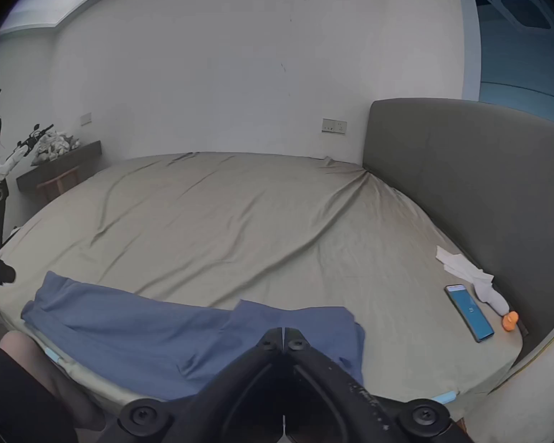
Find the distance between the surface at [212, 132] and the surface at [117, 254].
The distance is about 120.0 cm.
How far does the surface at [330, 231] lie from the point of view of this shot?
I'd estimate 54.6 cm.
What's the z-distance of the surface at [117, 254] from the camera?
It's about 41.4 cm away.
